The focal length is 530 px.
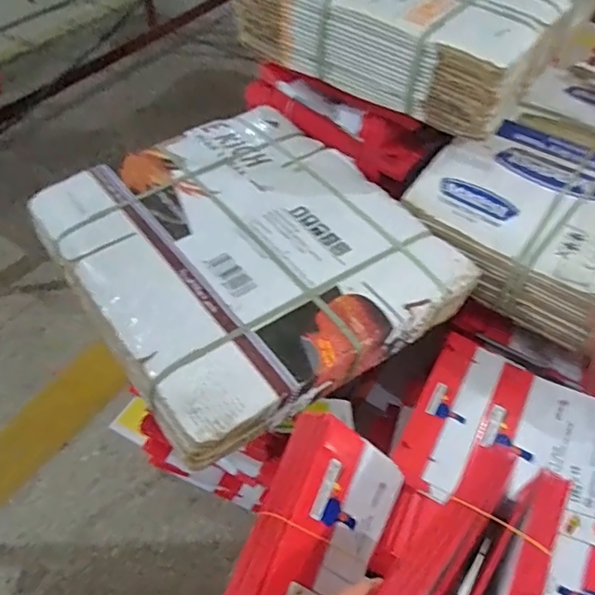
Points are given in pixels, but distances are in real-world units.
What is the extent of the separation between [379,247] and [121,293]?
33.9 cm

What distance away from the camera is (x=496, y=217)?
2.504ft

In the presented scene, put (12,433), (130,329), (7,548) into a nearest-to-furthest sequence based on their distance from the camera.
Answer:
(130,329) → (7,548) → (12,433)

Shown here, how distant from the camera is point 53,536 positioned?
0.964m

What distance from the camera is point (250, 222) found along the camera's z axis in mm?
745

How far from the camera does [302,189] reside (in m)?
0.797

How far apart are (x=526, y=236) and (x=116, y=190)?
0.589 m

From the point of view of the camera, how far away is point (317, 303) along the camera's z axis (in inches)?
25.76

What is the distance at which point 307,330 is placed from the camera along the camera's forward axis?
62.0 cm

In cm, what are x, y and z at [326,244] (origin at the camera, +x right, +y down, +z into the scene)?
(4.0, -6.8, 72.1)

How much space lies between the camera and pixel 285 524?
406 millimetres

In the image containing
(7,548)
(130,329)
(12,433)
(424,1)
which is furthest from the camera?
(12,433)

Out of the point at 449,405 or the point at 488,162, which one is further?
the point at 488,162

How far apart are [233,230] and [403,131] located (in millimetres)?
346

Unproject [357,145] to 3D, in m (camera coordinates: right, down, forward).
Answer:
(0.099, -0.246, 0.899)

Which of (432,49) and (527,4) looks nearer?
(432,49)

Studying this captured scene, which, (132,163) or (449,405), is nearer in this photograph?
(449,405)

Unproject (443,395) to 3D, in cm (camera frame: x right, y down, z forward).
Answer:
(19.9, 13.6, 70.7)

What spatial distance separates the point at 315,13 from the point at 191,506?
880 millimetres

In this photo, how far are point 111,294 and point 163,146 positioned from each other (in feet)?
1.021

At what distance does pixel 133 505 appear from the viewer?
3.333 feet

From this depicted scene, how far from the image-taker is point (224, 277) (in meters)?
0.683

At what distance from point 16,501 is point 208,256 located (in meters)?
0.703
